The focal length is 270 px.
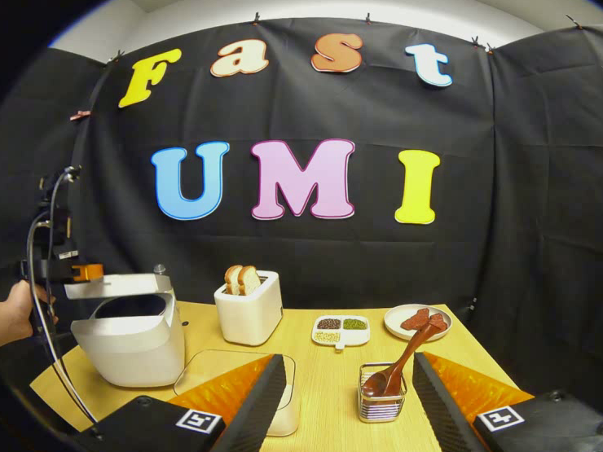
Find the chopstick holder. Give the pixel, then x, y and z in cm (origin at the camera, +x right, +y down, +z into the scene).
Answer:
[382, 400], at (11.1, 30.5, 30.5)

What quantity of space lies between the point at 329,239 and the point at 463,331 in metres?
0.550

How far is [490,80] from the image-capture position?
2.655ft

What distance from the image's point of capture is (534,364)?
1.763 ft

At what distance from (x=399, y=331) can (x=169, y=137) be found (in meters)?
1.054

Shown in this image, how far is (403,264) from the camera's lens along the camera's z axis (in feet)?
2.962

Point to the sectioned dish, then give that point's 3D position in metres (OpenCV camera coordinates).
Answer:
[341, 331], at (0.100, 0.320, 0.647)

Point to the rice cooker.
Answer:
[131,341]

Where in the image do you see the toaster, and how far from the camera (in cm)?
(249, 309), 59.0 cm

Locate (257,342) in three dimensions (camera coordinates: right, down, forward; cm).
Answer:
(-12.5, 33.2, 60.5)

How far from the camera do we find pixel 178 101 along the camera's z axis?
2.698 feet

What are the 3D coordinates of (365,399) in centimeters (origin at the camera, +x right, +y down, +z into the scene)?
(8.5, 30.2, 31.1)

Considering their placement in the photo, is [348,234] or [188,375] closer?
[188,375]

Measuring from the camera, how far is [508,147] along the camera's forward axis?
2.595 ft

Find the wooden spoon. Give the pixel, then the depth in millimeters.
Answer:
(400, 362), 351 millimeters

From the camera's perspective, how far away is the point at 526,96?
0.654 meters

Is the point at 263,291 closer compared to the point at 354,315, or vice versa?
the point at 263,291

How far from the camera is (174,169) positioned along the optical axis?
843 millimetres

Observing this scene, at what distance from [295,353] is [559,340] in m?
0.901

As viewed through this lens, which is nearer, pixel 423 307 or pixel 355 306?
pixel 423 307

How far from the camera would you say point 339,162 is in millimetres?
874

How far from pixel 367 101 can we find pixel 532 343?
1212 millimetres
